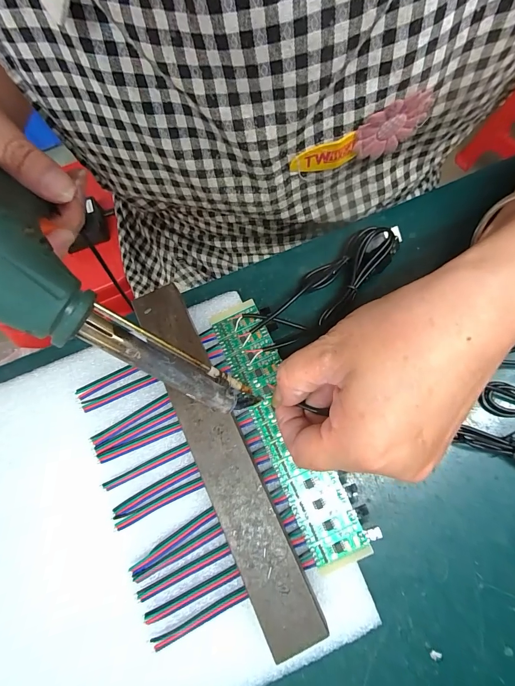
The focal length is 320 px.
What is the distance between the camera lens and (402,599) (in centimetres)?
18.5

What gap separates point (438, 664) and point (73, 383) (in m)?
0.269

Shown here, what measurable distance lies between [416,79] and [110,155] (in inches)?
6.34

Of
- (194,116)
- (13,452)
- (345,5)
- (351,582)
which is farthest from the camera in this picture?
(13,452)

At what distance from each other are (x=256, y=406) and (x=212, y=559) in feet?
0.293

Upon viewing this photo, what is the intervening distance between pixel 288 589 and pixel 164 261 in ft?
0.939

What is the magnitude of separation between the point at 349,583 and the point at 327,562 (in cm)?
1.6

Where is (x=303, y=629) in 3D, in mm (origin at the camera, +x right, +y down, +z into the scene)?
(23, 142, 159)

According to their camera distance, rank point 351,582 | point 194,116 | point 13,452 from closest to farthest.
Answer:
point 194,116 < point 351,582 < point 13,452

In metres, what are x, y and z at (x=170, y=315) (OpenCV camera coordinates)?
(-0.055, -0.017, 0.202)

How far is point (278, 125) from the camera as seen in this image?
150 millimetres

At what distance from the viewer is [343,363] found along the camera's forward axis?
0.470ft

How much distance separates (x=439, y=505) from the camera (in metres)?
0.196

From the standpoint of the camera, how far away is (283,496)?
189 mm

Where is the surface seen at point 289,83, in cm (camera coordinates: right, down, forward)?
(1.3, -10.7, 13.2)

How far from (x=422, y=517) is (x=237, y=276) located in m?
0.199

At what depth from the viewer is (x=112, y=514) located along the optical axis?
7.36 inches

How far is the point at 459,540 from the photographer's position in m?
0.191

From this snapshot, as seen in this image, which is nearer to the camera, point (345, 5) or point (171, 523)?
point (345, 5)

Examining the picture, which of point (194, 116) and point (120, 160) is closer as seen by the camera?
point (194, 116)

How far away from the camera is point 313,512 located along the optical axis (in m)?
0.185

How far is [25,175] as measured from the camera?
0.157 m
